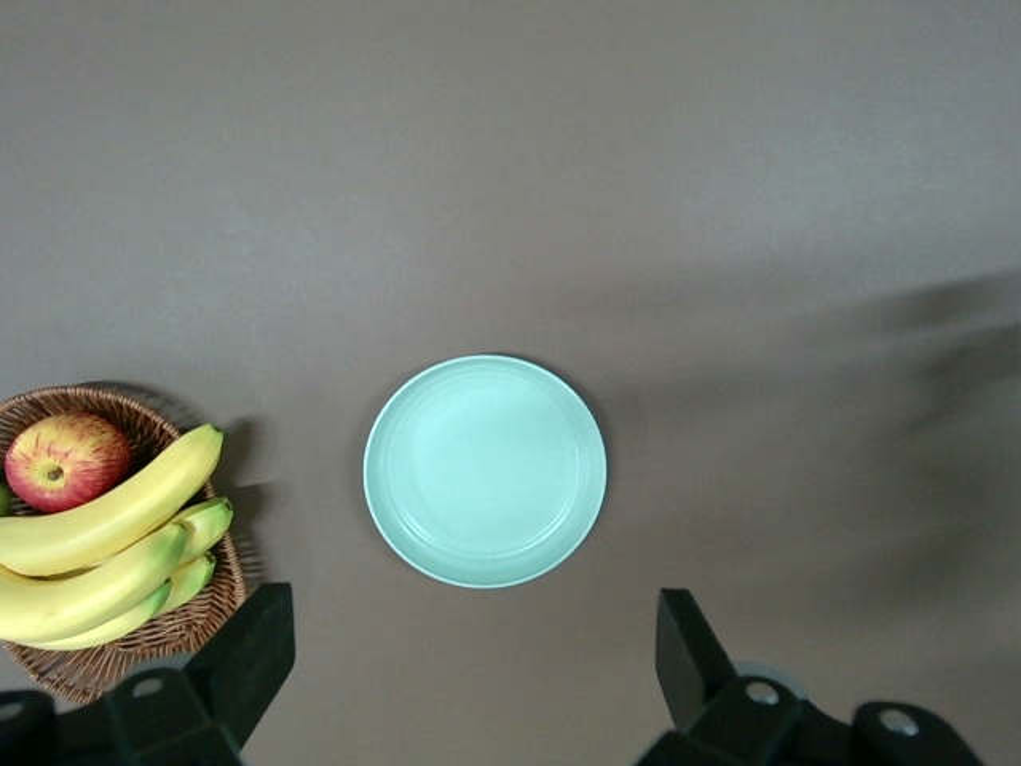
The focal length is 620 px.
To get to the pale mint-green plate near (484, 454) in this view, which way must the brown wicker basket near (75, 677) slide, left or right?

right

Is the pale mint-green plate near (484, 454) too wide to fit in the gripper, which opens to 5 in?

yes

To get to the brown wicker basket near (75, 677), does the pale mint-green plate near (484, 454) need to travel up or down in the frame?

down

